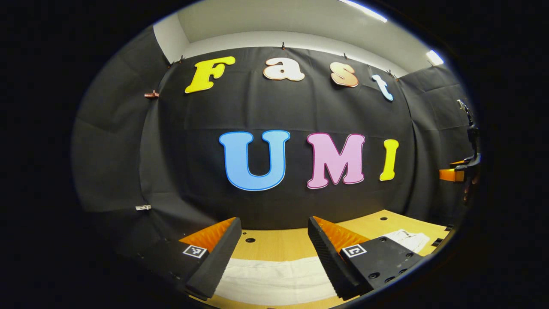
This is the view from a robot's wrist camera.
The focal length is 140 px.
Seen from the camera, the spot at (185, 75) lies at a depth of 595 millimeters.
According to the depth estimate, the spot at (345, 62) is 677 millimeters from the camera.
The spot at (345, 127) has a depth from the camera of 657 millimeters.
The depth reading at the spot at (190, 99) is 604 millimeters.
